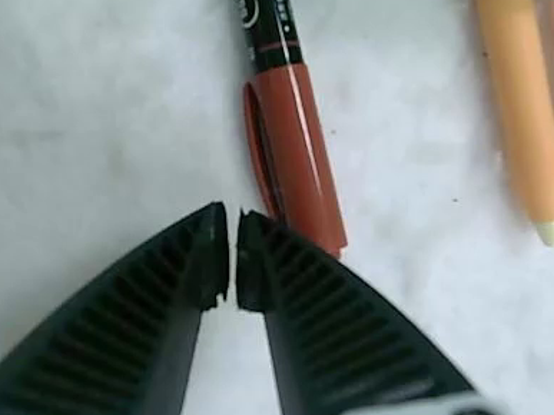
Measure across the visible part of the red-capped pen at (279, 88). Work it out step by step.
True span ≈ 1.8 cm
Opposite edges: (243, 97), (310, 81)
Span in pixels = √((310 - 243)² + (97 - 81)²) = 69 px
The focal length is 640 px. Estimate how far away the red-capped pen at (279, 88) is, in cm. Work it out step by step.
Distance from the camera = focal length · true span / span in pixels = 640 · 1.8 / 69 = 16.7 cm
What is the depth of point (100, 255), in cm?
16.3
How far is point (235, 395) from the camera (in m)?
0.168
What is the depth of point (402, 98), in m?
0.182
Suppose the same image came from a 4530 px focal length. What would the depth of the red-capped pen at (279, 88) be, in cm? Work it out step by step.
Distance from the camera = focal length · true span / span in pixels = 4530 · 1.8 / 69 = 118.2 cm
